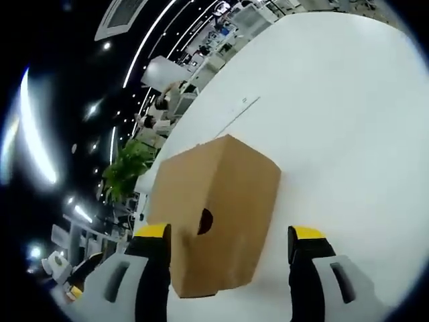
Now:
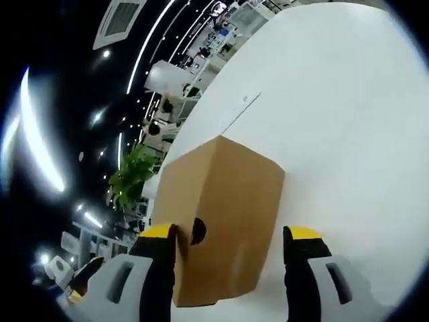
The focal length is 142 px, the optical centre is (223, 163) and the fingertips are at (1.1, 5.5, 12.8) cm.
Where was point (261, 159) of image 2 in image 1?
[262, 158]
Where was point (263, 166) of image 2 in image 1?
[263, 165]
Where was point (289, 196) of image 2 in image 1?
[285, 195]
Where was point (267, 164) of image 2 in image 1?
[266, 164]
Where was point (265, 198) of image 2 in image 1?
[263, 196]
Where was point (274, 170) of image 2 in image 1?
[272, 169]
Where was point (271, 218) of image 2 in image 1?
[267, 215]
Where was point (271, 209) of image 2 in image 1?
[267, 207]
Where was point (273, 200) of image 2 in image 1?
[270, 199]
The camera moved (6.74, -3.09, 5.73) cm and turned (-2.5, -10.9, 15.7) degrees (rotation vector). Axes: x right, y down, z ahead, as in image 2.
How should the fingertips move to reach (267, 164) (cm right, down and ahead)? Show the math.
In image 1: (266, 164)
Lens distortion: too large to triangulate
Estimated depth ≈ 13.8 cm
Right of the camera = (x - centre x) × depth / focal length = (267 - 223) × 13.8 / 142 = 4.3 cm
Down from the camera = (y - centre y) × depth / focal length = (164 - 163) × 13.8 / 142 = 0.1 cm
Offset = (right, down, depth) - fingertips = (4.3, 0.1, 13.8) - (1.1, 5.5, 12.8) = (3.2, -5.4, 1.0) cm
Between the fingers? no
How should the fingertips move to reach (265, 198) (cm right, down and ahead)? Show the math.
In image 1: (263, 196)
Lens distortion: small
Without the rotation = (263, 196) rotated by (2.5, 10.9, -15.7) degrees = (301, 175)
Parallax in x = 301 - 265 = 36 px
Pixels from centre = 301 - 223 = 78 px
Depth = (focal length × move right - pixels from centre × move ahead) / parallax = (142 × 6.74 - 78 × 5.73) / 36 = (957.08 - 446.94) / 36 = 510.14 / 36 = 14.2 cm
Right of the camera ≈ 4.4 cm
Down from the camera ≈ 3.7 cm
Offset = (right, down, depth) - fingertips = (4.4, 3.7, 14.2) - (1.1, 5.5, 12.8) = (3.3, -1.8, 1.4) cm
Between the fingers? no
